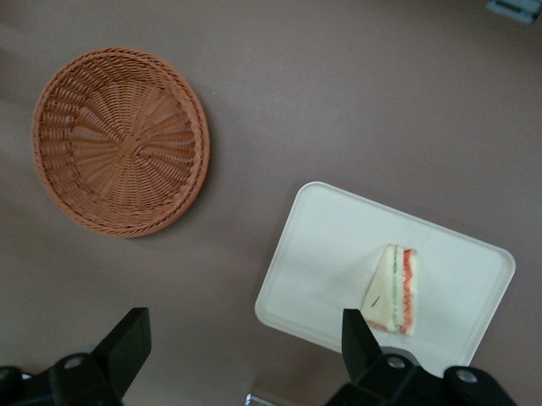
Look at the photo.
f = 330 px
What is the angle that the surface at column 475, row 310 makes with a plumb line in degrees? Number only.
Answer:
90
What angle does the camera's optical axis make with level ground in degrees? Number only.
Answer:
83
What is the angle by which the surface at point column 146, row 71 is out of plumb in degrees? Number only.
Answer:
30
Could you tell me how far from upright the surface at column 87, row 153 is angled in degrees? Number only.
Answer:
89
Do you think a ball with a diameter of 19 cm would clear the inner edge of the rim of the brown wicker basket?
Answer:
yes
